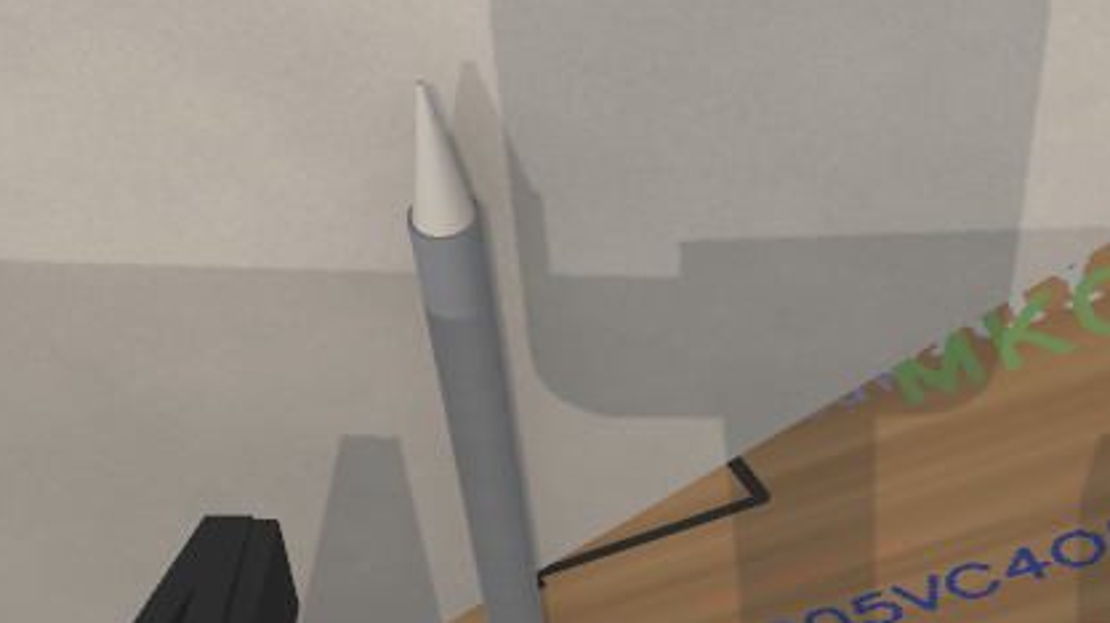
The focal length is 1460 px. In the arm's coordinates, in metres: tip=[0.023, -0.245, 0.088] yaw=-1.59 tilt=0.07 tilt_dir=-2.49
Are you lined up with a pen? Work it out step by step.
Pen: pixel (477, 414)
Spot straight below the gripper: (712, 241)
Gap right in the picture ≈ -0.027 m
Gap up in the picture ≈ -0.018 m
Picture right, in the arm's axes = (cos(yaw), sin(yaw)) = (cos(-1.59), sin(-1.59)) = (-0.019, -1.000)
Picture up, in the arm's axes = (-sin(yaw), cos(yaw)) = (1.000, -0.019)
Move = gap right * picture right + gap up * picture up = -0.027 * (-0.019, -1.000) + (-0.018) * (1.000, -0.019) = (-0.017, 0.027) m
Target = tip + move = (0.023, -0.245) + (-0.017, 0.027) = (0.006, -0.218) m
Length of the move = sqrt((-0.017)^2 + 0.027^2) = 0.032 m
Lined up (within 0.02 m)? 0.032 >= 0.02, so no
